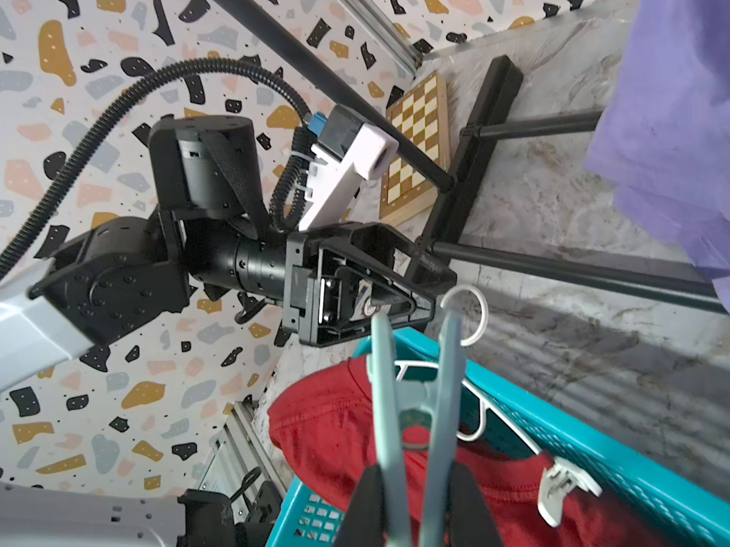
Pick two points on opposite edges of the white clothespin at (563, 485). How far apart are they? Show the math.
Actual span ≈ 3.5 cm
Edge pixels: (537, 505), (585, 470)
Span in pixels = √((585 - 537)² + (505 - 470)²) = 59 px
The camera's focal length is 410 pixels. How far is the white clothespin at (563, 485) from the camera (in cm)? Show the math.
Depth = focal length · actual span / span in pixels = 410 · 3.5 / 59 = 24.3 cm
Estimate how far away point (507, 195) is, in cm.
50.4
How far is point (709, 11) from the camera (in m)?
0.20
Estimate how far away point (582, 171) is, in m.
0.44
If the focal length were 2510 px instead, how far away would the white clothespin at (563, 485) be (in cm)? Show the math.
Depth = focal length · actual span / span in pixels = 2510 · 3.5 / 59 = 148.9 cm
